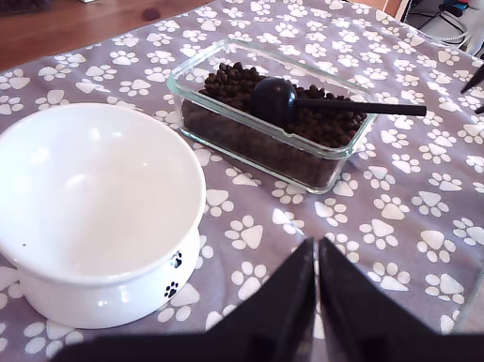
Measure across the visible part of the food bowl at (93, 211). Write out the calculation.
Actual size ≈ 15.1 cm
Edge pixels: (100, 103), (100, 328)
Size in pixels = 328 - 103 = 225 px
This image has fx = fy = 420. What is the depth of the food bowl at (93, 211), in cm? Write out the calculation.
Depth = focal length * actual size / size in pixels = 420 * 15.1 / 225 = 28.2 cm
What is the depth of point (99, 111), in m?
0.300
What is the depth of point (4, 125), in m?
0.391
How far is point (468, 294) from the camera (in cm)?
33.7
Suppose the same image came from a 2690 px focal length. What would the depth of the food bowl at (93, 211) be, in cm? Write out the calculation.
Depth = focal length * actual size / size in pixels = 2690 * 15.1 / 225 = 180.5 cm
